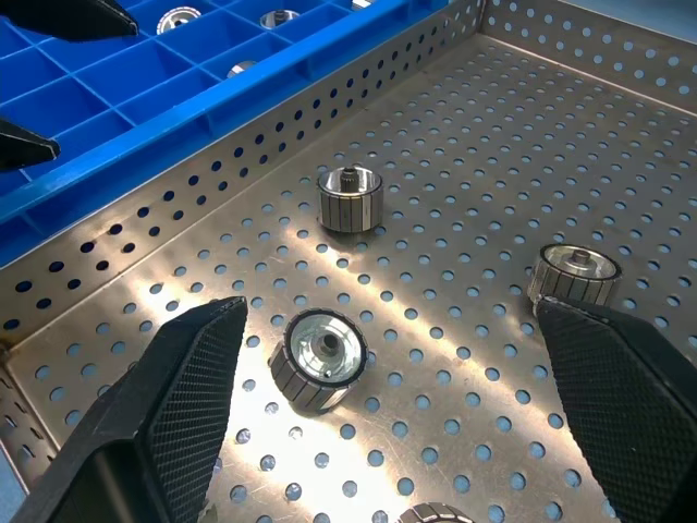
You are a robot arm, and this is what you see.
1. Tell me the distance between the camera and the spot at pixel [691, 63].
Approx. 30.5 centimeters
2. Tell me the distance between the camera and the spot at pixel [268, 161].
Approx. 27.7 centimeters
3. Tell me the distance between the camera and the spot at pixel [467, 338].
Approx. 21.2 centimeters
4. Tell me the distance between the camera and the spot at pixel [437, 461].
Approx. 17.8 centimeters
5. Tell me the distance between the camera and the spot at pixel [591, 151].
Approx. 29.5 centimeters
